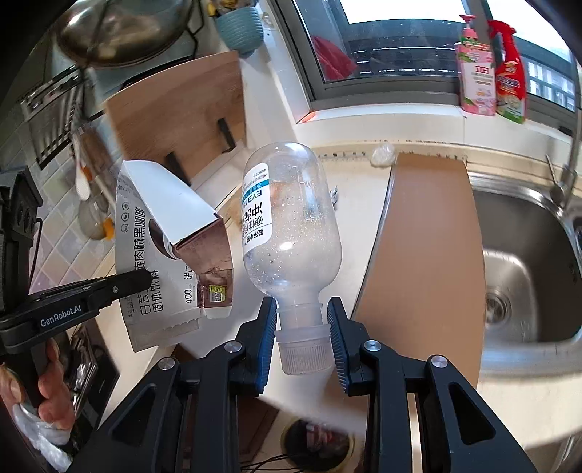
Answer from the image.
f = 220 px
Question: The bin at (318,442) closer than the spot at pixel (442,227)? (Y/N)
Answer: Y

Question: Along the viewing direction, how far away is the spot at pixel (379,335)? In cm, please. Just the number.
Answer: 23.0

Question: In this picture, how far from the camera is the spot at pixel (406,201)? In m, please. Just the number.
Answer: 0.356

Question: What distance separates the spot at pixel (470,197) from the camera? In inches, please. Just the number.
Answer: 12.5

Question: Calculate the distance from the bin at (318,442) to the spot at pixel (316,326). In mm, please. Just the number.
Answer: 182

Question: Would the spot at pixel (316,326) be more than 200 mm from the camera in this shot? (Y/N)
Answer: N

